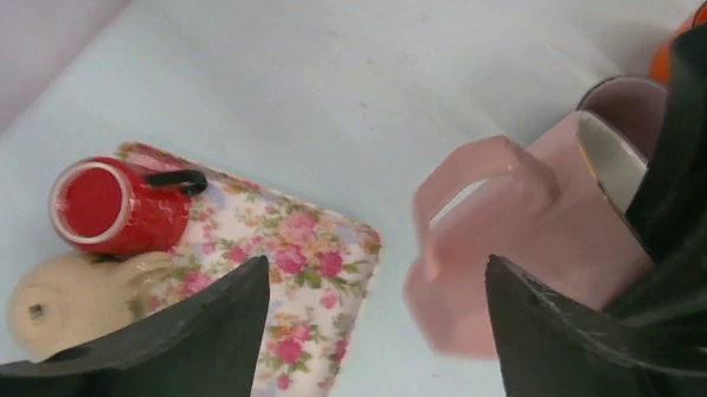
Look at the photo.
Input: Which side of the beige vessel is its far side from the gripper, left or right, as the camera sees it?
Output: Left
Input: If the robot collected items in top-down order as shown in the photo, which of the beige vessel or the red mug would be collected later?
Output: The beige vessel
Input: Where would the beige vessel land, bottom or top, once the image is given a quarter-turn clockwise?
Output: Top
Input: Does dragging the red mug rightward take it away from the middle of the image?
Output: No
